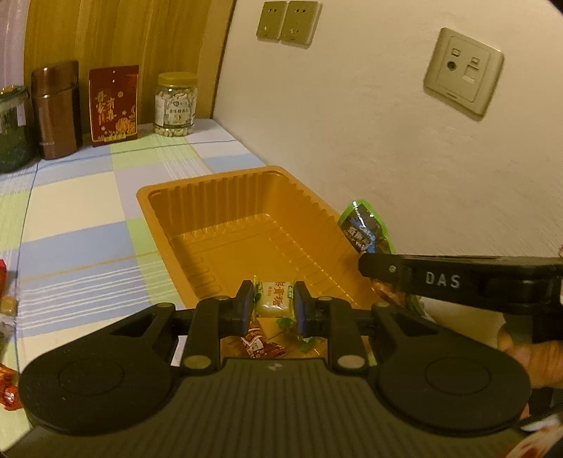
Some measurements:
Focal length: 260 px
In this image, the depth of point (x=415, y=261) is roughly 121 millimeters.
The estimated depth of point (x=56, y=290) from the camera is 208 millimeters.
A straight line from point (x=227, y=307) to point (x=285, y=147) would be 408 millimeters long.
Point (x=85, y=289) has a depth from the camera of 224 millimeters.
